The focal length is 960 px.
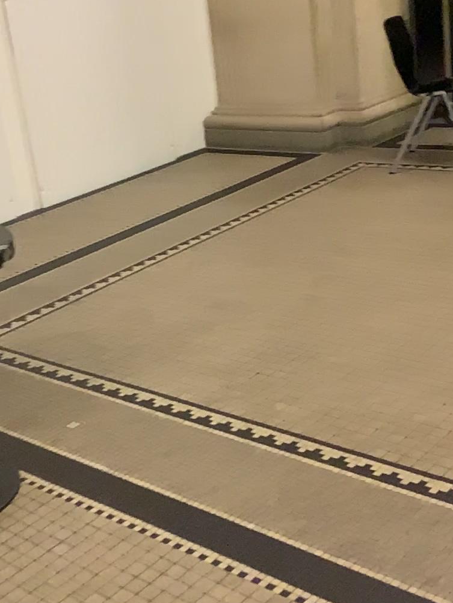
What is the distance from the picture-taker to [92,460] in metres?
2.79

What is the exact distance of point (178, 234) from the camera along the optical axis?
188 inches

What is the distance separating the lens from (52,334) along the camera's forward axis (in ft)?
12.2

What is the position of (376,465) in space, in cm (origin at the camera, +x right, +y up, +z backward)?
(40, -44, -261)

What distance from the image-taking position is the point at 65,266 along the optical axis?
4.48 metres

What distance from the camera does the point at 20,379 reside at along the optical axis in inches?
133

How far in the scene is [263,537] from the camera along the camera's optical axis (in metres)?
2.35

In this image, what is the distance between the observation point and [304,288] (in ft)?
12.8

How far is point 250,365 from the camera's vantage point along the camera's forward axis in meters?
3.27

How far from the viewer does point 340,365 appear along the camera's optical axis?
3198 millimetres
